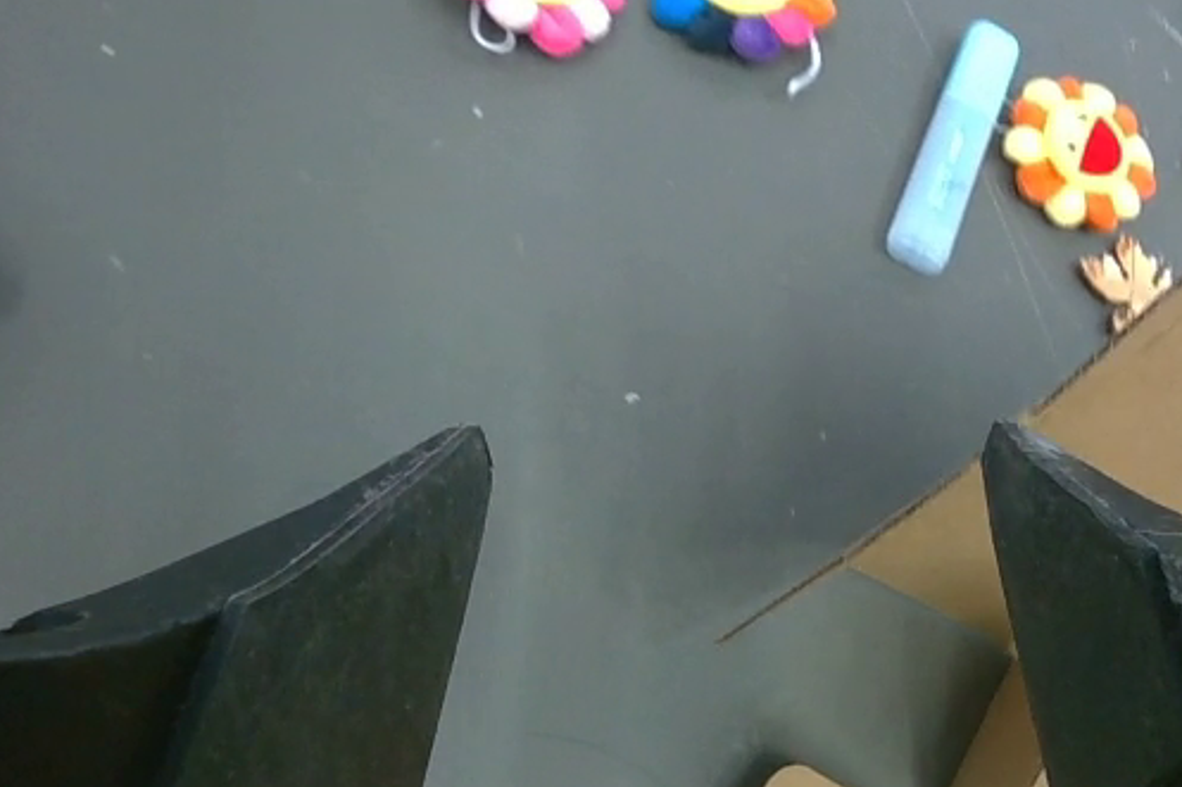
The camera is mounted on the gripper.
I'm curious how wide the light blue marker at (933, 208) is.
Approx. 2.3 cm.
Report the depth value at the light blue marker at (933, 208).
Approx. 33.3 cm.
